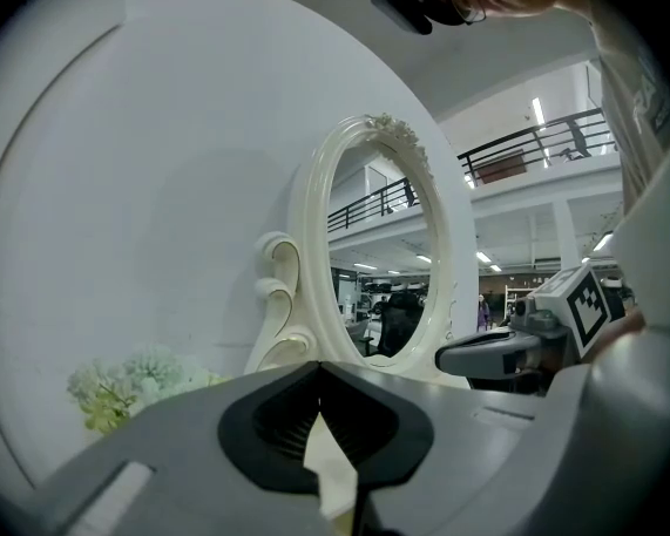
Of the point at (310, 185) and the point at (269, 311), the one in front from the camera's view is the point at (269, 311).
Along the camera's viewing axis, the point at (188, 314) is 19.4 cm out.
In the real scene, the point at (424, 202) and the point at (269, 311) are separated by 59.5 cm, point to point.
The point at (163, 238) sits 18.3 cm from the camera.
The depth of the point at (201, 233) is 21.4 cm.
